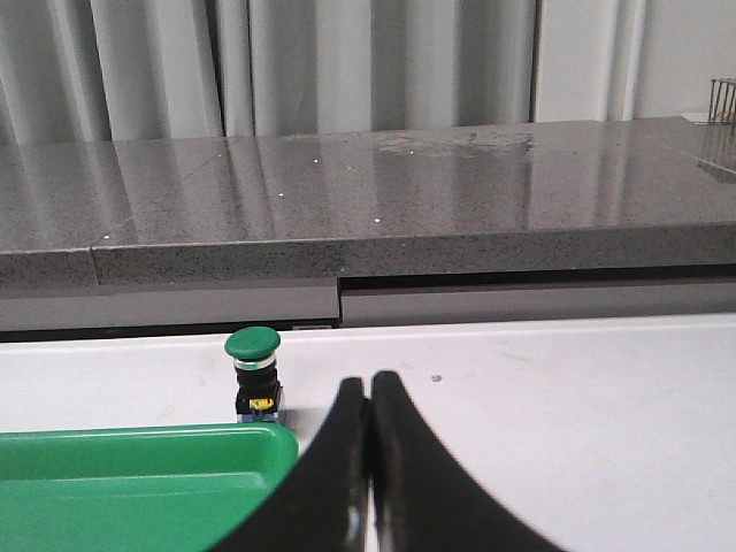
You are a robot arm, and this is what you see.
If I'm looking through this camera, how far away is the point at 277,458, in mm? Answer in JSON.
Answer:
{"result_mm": 374}
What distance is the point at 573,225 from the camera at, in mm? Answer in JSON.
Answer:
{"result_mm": 527}
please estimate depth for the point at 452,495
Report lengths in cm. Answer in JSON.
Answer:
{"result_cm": 7.2}
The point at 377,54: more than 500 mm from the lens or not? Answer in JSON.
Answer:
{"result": true}
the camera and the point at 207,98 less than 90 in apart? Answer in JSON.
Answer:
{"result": true}
